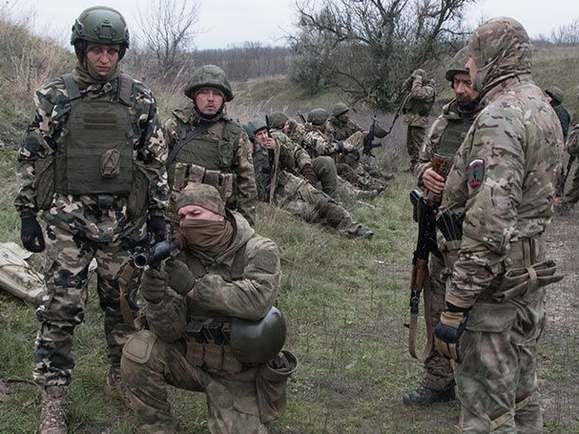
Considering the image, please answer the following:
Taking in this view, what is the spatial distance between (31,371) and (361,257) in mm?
4753

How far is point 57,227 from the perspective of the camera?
4516mm

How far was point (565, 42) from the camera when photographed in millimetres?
54789

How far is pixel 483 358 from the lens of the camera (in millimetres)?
3179

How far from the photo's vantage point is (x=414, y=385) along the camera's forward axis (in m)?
5.44

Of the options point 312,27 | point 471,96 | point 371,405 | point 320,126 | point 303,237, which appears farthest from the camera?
point 312,27

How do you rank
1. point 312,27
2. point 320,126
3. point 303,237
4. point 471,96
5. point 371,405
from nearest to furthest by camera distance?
point 471,96 → point 371,405 → point 303,237 → point 320,126 → point 312,27

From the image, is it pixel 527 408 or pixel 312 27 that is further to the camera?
pixel 312 27

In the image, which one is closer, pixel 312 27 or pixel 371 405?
pixel 371 405

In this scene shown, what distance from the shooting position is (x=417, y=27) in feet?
104

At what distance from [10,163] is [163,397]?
4.81 meters

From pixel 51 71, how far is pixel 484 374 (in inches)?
355

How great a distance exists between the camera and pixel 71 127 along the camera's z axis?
175 inches

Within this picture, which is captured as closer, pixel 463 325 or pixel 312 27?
pixel 463 325

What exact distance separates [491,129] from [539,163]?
255 mm

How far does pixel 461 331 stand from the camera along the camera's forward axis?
3.08 metres

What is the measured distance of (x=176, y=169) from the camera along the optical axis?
21.1 feet

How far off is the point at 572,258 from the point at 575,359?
3.71 metres

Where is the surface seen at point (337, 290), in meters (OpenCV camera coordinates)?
(0.47, 0.72, 7.71)

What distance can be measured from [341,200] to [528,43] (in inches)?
337

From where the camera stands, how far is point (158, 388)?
4.24 metres

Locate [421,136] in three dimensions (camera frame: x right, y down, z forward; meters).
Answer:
(2.26, -1.37, 13.39)

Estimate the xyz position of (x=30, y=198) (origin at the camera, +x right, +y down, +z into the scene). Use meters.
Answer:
(-1.43, -0.10, 4.50)
